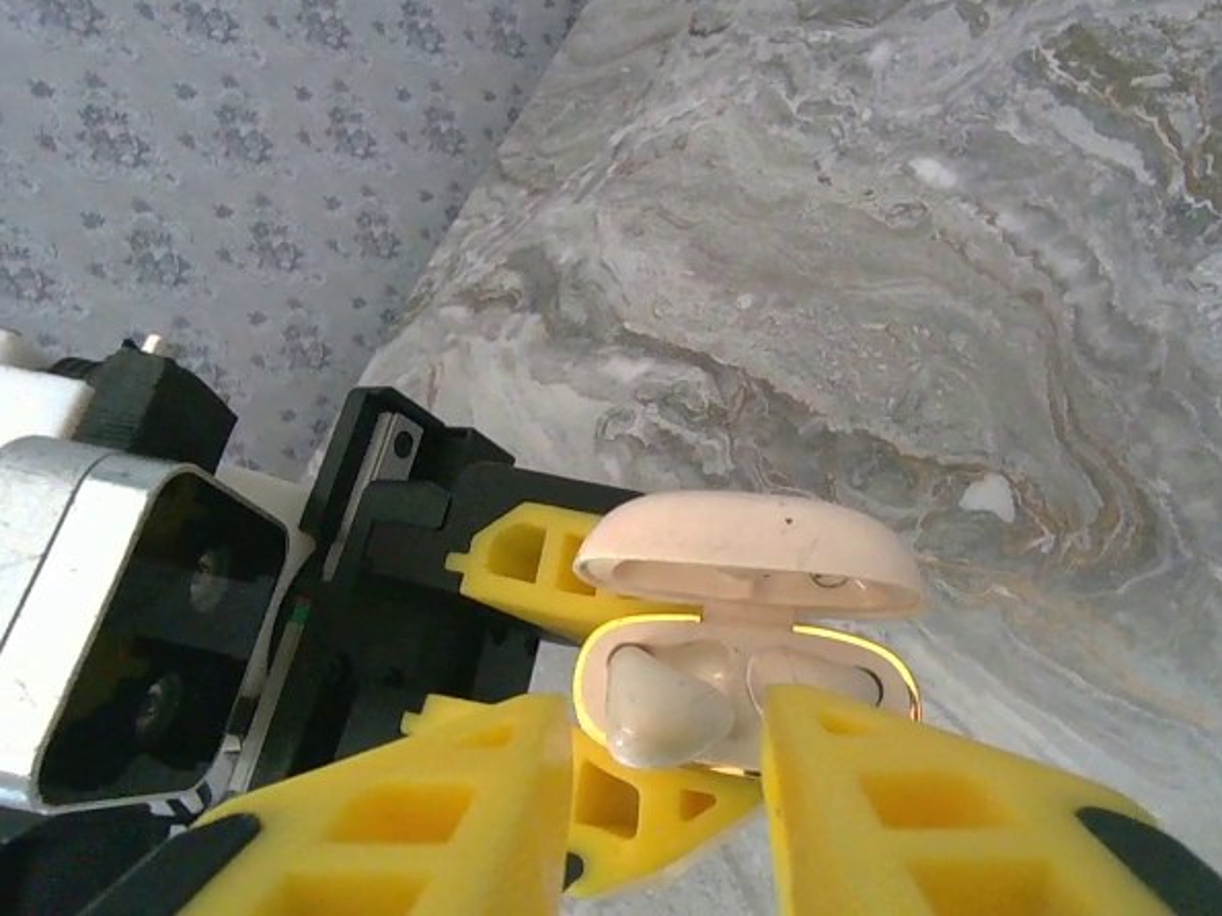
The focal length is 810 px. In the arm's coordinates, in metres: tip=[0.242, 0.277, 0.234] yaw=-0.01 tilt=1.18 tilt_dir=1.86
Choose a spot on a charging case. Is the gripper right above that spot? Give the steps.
Charging case: at (748, 557)
Going straight down, the gripper lands at: (1094, 896)
Offset right in the image ≈ 0.007 m (as if seen from straight overhead; perspective puts the point's pixel left of the landing spot)
Offset up in the image ≈ 0.025 m
Image right, in the arm's axes = (cos(yaw), sin(yaw)) = (cos(-0.01), sin(-0.01)) = (1.000, -0.010)
Image up, in the arm's axes = (-sin(yaw), cos(yaw)) = (0.010, 1.000)
Move = offset right · image right + offset up · image up = 0.007 · (1.000, -0.010) + 0.025 · (0.010, 1.000) = (0.007, 0.025) m
Goal = tip + move = (0.242, 0.277) + (0.007, 0.025) = (0.249, 0.302) m
Distance to move = √(0.007² + 0.025²) = 0.026 m
Lined up (within 0.02 m)? 0.026 ≥ 0.02, so no
